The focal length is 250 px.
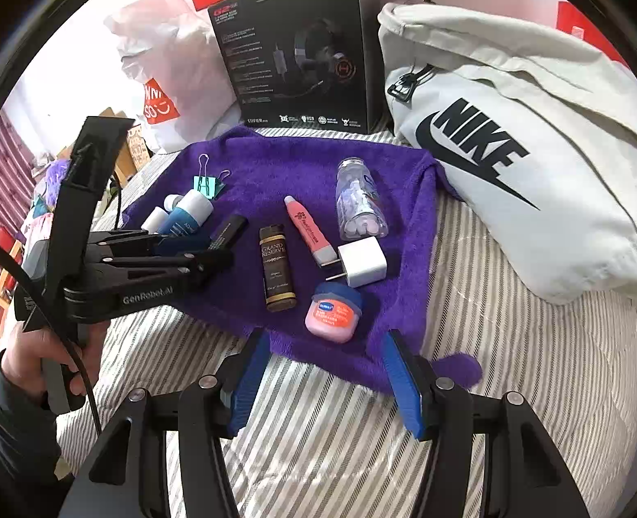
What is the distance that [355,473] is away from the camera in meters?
0.116

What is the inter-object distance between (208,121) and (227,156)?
0.118 m

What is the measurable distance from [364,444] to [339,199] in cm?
19.1

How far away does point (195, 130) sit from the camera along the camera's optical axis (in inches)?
13.37

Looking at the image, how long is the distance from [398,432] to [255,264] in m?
0.171

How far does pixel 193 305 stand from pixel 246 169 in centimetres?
19.3

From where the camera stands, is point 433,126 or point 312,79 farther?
point 312,79

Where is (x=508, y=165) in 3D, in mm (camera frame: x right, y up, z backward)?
(137, 70, -136)

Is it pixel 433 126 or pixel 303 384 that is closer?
pixel 303 384

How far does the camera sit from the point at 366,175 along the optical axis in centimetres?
20.6

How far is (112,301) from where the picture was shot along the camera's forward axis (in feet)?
0.309

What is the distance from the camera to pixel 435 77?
0.184 metres

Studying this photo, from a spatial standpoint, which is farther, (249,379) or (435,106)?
(435,106)

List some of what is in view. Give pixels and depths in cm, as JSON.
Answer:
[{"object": "pink balm jar", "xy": [336, 315], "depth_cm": 15.6}]

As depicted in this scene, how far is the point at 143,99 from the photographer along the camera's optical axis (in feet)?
0.919

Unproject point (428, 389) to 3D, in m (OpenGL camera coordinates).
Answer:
(0.036, -0.043, -0.069)

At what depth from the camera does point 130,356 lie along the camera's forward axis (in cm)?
18.3

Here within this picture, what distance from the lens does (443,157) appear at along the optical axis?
19.8 centimetres
